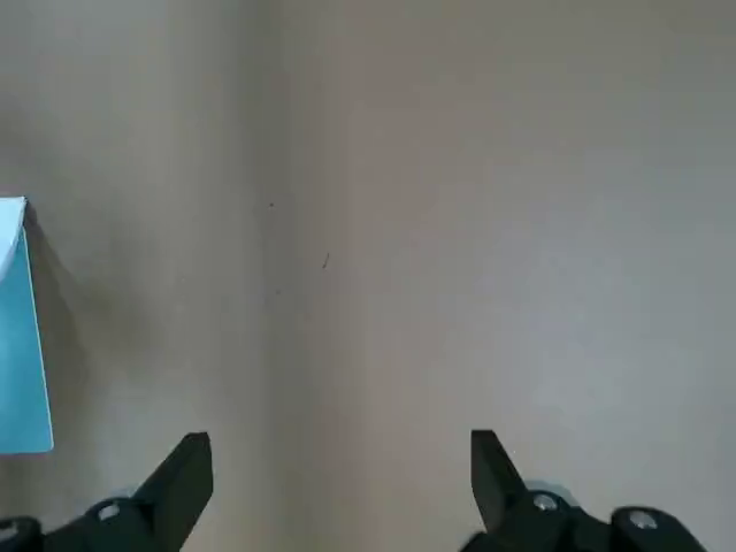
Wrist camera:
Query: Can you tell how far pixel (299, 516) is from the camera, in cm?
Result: Somewhere near 61 centimeters.
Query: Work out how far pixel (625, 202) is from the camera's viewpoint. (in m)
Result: About 0.53 meters from the camera.
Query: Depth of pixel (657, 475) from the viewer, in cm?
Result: About 57 centimeters from the camera.
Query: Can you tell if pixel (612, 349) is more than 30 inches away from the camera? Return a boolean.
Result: False
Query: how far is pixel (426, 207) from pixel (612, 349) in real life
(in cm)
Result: Somewhere around 29 centimeters.
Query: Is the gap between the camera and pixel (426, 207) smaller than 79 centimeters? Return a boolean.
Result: True
